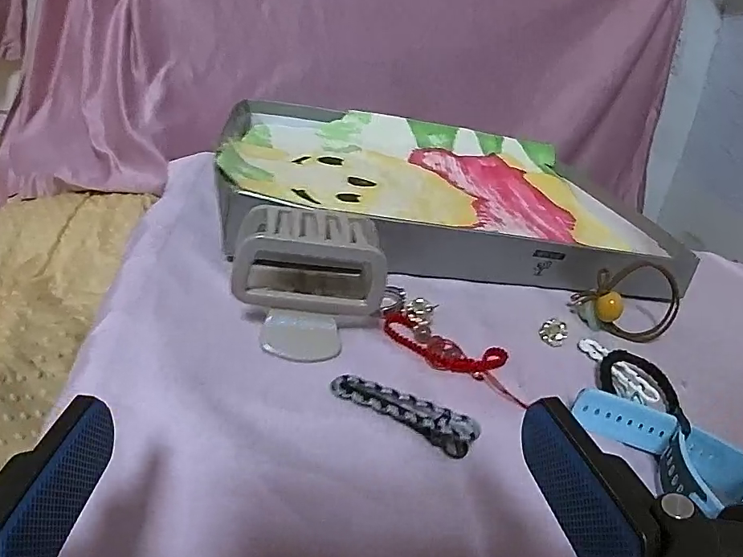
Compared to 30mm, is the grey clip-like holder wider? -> Yes.
